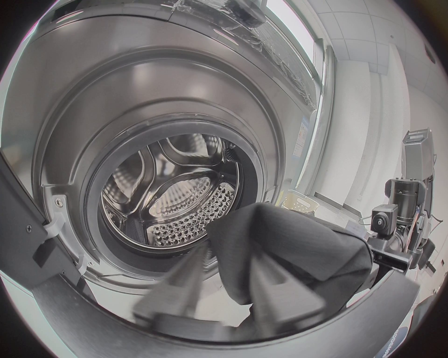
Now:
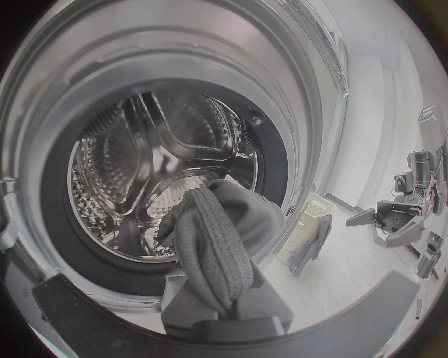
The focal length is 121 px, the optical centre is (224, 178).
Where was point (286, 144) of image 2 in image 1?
[252, 159]
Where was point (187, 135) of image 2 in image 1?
[183, 145]
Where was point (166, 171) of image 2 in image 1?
[164, 175]
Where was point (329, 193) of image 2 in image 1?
[317, 192]
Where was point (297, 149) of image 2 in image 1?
[264, 161]
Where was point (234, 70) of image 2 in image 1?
[216, 124]
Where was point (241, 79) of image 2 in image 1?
[219, 128]
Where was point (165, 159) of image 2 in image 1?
[163, 165]
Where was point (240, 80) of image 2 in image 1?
[219, 129]
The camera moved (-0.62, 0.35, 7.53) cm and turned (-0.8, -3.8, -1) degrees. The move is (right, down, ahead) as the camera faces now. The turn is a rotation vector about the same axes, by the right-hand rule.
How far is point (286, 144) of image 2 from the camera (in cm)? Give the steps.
In image 1: (252, 159)
Lens distortion: too large to triangulate
Estimated depth ≈ 12.1 cm
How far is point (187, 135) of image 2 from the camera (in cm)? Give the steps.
In image 1: (183, 145)
Lens distortion: small
Corrected for the turn = (183, 145) rotated by (0.8, 3.8, 1) degrees = (192, 143)
Shift in y = 143 − 135 = 8 px, too small to triangulate
Estimated depth ≈ 34.0 cm
